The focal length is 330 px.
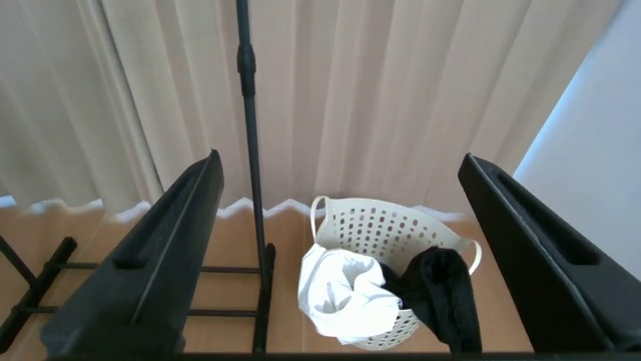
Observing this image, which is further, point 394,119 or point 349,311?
point 394,119

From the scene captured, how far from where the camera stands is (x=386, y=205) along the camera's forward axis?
1.07 meters

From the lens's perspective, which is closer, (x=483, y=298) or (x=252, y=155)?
(x=252, y=155)

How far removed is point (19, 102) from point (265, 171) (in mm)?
828

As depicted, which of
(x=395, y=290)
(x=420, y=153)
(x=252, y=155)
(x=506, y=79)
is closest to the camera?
(x=252, y=155)

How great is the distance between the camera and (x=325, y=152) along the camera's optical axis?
1233 millimetres

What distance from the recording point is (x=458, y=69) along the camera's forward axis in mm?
1040

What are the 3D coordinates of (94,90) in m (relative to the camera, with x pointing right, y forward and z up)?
(-0.728, 1.044, 0.285)

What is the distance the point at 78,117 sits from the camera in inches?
42.06

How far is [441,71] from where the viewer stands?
1044 millimetres

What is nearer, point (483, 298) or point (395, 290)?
point (395, 290)

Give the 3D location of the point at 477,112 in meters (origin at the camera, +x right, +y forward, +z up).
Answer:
(0.549, 1.148, 0.234)

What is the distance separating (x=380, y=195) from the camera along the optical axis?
1.40m

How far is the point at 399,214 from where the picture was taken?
1082mm

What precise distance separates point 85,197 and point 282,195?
816 millimetres

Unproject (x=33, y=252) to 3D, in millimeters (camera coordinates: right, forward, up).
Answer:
(-1061, 1193, -269)

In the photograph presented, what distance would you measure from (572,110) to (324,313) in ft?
3.36

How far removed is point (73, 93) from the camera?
1.02 metres

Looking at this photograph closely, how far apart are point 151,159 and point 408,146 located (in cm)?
94.3

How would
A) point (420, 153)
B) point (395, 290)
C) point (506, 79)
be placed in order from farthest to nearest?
point (420, 153)
point (506, 79)
point (395, 290)

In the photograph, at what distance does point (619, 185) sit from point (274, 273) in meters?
1.09

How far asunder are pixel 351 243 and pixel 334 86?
540 millimetres

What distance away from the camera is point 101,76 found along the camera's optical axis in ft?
3.33
